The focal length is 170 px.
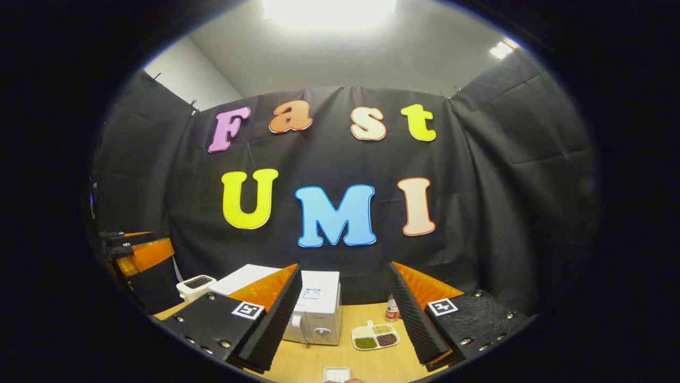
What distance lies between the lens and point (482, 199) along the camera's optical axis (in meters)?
0.644

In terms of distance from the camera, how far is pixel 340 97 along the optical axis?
78.7 centimetres

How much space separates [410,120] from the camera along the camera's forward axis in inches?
30.79

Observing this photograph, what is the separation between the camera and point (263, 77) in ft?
4.709

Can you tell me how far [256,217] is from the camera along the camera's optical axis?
0.688 m

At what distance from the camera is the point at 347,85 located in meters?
0.808

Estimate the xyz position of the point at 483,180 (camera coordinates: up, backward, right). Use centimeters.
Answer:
(8.5, -64.0, 72.2)

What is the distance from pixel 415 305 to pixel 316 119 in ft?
2.840

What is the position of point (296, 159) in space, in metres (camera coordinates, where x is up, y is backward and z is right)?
(0.182, -0.737, -0.203)

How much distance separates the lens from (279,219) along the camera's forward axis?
2.295 feet

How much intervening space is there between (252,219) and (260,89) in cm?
204.6

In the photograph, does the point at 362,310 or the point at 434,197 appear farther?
the point at 434,197

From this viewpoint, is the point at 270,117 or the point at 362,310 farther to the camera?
the point at 270,117

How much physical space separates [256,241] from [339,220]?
39.9 cm

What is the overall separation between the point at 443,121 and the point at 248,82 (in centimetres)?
225.0

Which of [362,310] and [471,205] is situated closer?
[362,310]

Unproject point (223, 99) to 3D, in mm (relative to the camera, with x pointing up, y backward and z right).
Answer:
(1320, -1351, -1432)

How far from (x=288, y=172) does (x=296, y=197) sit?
0.443 feet

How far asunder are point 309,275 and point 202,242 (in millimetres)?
627

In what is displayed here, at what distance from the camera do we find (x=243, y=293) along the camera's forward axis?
0.268ft

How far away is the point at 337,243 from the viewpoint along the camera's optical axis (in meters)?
0.695
